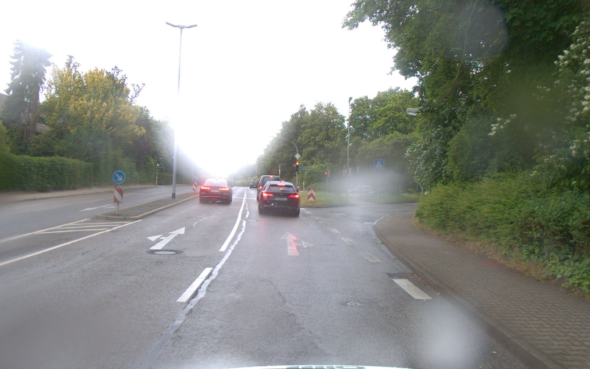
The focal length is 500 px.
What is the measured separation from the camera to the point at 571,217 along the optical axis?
24.6ft

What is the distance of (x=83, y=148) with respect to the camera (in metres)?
43.3

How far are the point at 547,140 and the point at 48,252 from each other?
386 inches

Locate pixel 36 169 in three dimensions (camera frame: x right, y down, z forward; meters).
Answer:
(-16.79, -0.71, 31.67)

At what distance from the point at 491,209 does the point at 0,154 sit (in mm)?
26273

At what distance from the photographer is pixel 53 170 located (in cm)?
3397

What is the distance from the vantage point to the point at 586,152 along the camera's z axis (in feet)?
22.8

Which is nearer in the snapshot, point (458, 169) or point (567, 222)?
point (567, 222)

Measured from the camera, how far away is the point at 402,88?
74694 mm

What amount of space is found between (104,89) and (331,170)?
119 feet

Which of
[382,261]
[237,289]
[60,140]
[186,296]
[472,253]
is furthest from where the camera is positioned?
[60,140]

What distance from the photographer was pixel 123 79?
47830mm

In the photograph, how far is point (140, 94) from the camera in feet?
166

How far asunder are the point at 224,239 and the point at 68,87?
1527 inches

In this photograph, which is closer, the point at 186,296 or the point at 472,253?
the point at 186,296

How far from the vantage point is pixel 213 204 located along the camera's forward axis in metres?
28.8

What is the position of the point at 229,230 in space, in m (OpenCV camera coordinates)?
(-2.17, 1.45, 15.35)

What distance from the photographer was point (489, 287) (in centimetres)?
706

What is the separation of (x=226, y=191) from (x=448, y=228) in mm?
16829

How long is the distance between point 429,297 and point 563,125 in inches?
153

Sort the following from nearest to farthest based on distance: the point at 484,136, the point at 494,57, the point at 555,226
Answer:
the point at 555,226
the point at 494,57
the point at 484,136

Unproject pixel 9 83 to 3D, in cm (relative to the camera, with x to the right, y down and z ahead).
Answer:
(-2724, -873, 4659)

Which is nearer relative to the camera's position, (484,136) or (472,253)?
(472,253)
